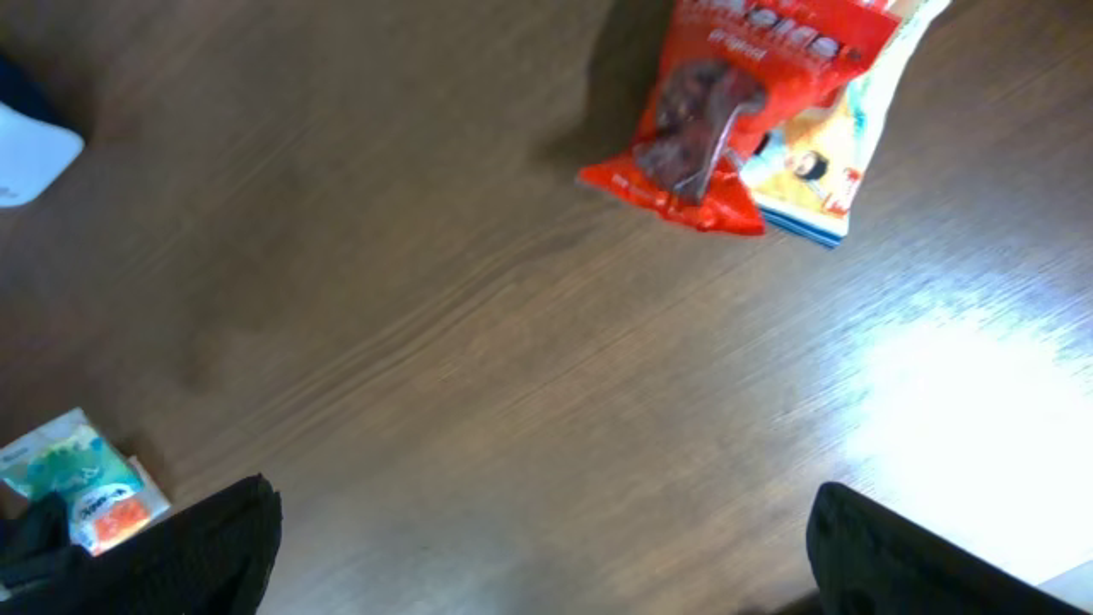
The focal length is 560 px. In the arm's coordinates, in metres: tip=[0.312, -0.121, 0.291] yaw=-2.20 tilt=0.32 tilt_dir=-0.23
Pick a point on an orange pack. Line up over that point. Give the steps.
Orange pack: pixel (760, 57)
Spot straight below the gripper: (598, 298)
Gap right in the image ≈ 0.082 m
Gap up in the image ≈ 0.135 m
Image right, in the arm's axes = (cos(yaw), sin(yaw)) = (cos(-2.20), sin(-2.20)) = (-0.589, -0.808)
Image up, in the arm's axes = (-sin(yaw), cos(yaw)) = (0.808, -0.589)
Move = gap right × image right + gap up × image up = 0.082 × (-0.589, -0.808) + 0.135 × (0.808, -0.589) = (0.061, -0.146) m
Goal = tip + move = (0.312, -0.121) + (0.061, -0.146) = (0.373, -0.267) m
Distance to move = √(0.061² + (-0.146)²) = 0.158 m
Already lined up (within 0.02 m)? 0.158 ≥ 0.02, so no
